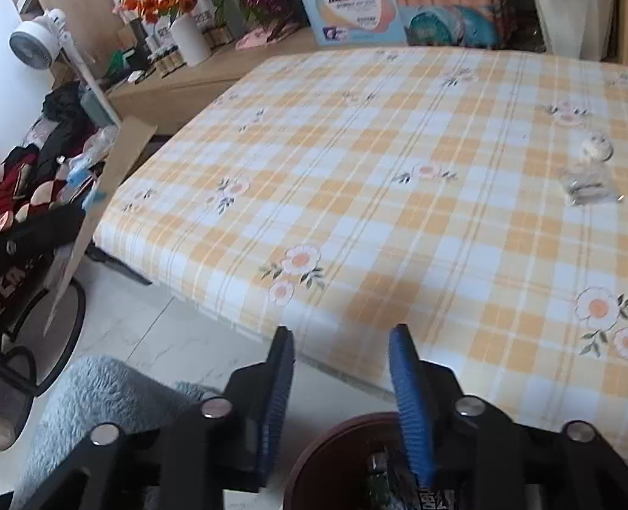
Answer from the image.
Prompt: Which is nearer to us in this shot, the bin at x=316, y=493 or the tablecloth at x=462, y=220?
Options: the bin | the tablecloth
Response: the tablecloth

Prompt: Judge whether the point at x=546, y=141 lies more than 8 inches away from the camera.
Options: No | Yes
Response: Yes

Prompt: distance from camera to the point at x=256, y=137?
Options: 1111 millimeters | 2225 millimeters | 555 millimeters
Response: 555 millimeters

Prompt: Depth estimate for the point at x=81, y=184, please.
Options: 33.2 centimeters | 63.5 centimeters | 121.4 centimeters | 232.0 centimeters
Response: 121.4 centimeters

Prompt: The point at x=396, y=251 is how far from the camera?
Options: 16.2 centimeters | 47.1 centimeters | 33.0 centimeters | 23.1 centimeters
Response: 33.0 centimeters

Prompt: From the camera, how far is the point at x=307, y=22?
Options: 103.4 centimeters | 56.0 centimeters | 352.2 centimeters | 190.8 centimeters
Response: 103.4 centimeters

